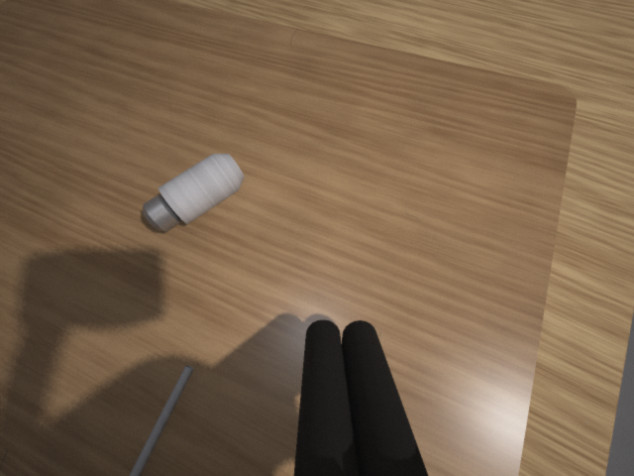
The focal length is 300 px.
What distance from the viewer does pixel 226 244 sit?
0.167 metres

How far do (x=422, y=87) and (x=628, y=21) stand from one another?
0.165 m

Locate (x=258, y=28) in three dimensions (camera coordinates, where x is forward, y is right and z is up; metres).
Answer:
(0.237, -0.047, 0.166)

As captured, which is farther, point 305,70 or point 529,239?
point 305,70

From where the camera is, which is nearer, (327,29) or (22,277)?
(22,277)

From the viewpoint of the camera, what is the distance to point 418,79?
8.06 inches

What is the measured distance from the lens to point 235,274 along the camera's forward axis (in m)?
0.160

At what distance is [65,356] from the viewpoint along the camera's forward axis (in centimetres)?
14.9

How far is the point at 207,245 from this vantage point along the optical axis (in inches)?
6.59

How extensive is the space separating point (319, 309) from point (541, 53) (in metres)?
0.236

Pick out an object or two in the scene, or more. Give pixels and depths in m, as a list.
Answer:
- plug (193, 191): 0.156 m

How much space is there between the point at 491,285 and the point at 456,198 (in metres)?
0.050

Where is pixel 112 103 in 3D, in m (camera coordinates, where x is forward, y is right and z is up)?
(0.215, -0.148, 0.097)

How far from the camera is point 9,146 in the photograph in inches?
8.12

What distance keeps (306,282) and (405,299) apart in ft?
0.166

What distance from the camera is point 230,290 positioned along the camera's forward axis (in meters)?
0.157

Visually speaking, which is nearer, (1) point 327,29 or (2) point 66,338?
(2) point 66,338

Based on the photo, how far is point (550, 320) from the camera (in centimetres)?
14.3
